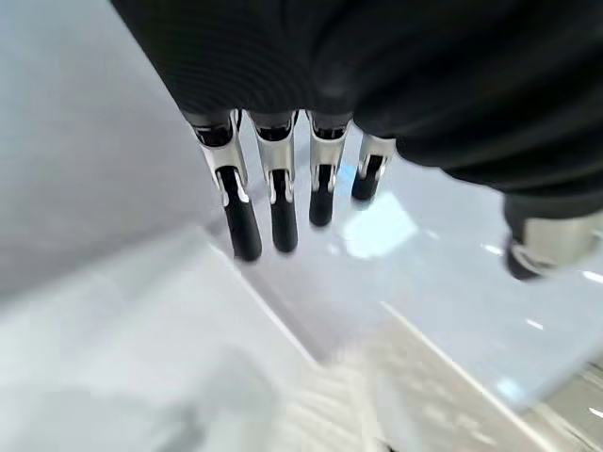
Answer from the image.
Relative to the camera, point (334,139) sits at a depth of 12.1 cm.
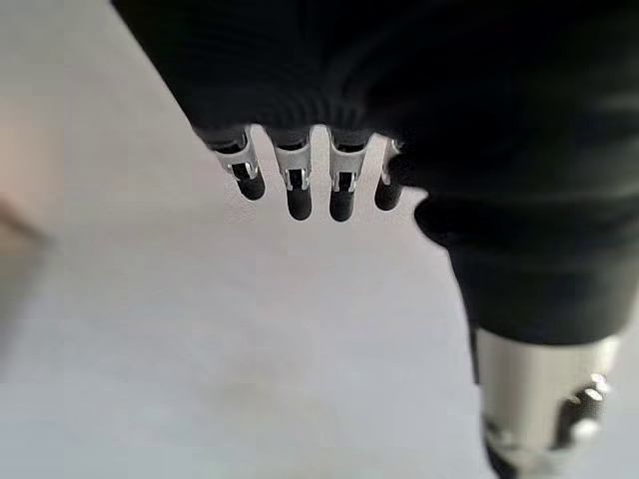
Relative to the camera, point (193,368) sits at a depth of 63.5 cm.
